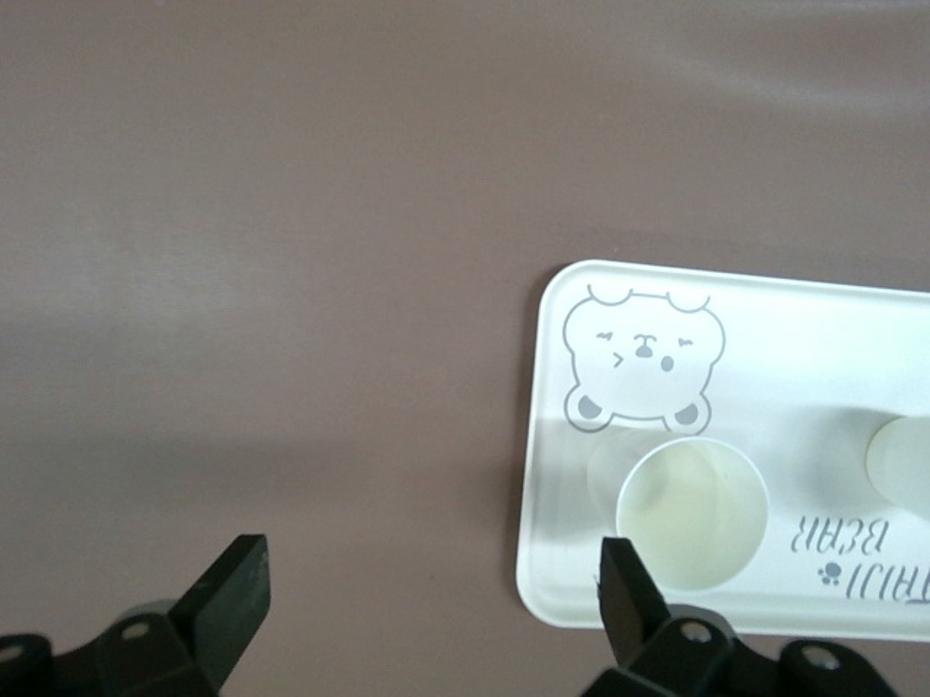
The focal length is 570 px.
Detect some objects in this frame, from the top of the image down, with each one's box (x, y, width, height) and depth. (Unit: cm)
1. white tray: [517, 261, 413, 379]; 35.5 cm
2. white plastic cup: [866, 417, 64, 101]; 34.8 cm
3. white plastic cup: [587, 428, 182, 163]; 33.8 cm

